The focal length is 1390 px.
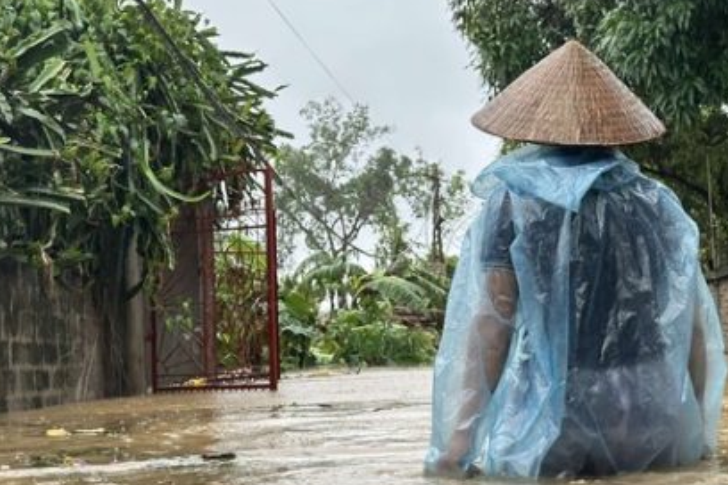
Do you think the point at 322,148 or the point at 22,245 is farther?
the point at 322,148

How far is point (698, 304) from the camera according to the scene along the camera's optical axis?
4.91 meters

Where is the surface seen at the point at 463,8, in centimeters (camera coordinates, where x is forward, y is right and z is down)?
(2317, 165, -391)

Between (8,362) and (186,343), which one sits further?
(186,343)

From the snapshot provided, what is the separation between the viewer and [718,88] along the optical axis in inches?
745

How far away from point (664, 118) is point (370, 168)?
25.2 m

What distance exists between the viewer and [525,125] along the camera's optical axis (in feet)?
16.0

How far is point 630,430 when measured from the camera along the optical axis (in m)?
4.60

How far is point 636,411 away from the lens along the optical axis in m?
4.62

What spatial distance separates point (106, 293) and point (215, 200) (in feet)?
6.04

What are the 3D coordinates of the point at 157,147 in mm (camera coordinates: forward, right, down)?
(12702, -1888, -874)

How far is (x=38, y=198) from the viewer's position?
369 inches

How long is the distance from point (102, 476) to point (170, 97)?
8.18 m

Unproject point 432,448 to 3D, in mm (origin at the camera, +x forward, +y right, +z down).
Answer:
(4777, 237, 712)

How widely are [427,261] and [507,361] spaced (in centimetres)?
2502

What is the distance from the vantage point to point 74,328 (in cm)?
1209

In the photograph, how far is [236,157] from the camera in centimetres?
1377

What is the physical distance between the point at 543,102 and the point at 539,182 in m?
0.33

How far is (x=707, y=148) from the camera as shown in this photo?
24769mm

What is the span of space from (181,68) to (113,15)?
32.8 inches

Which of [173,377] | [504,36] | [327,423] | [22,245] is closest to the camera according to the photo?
[327,423]

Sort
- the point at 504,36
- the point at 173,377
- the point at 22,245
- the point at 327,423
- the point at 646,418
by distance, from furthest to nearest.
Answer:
the point at 504,36 → the point at 173,377 → the point at 22,245 → the point at 327,423 → the point at 646,418

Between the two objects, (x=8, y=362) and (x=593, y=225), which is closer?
(x=593, y=225)
